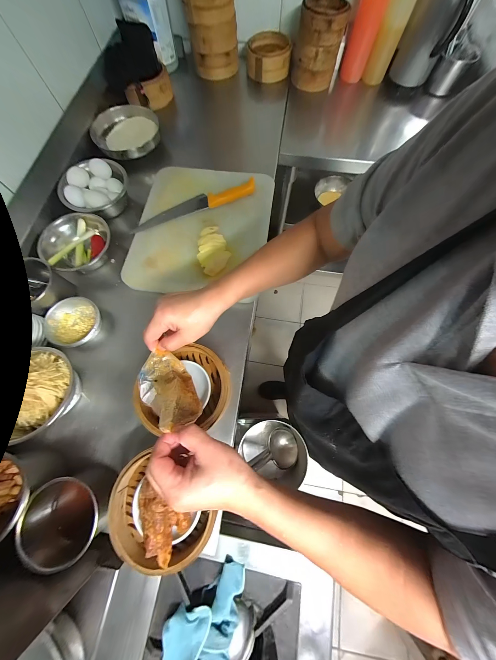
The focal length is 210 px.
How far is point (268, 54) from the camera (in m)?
0.717
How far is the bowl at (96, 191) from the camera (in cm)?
57.6
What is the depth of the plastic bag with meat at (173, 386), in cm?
32.1
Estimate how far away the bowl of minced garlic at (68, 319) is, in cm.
49.0
